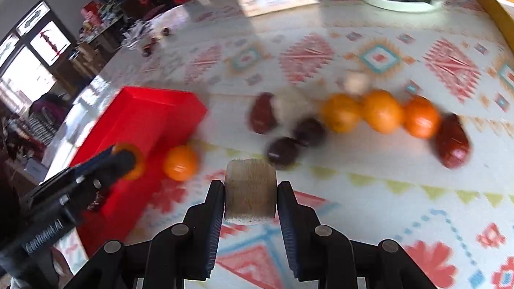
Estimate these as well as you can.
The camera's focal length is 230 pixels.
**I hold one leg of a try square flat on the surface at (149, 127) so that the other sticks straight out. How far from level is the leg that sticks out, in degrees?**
89

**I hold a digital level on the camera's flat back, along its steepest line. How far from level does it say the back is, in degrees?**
40

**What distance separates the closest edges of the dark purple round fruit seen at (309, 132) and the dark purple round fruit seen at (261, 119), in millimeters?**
28

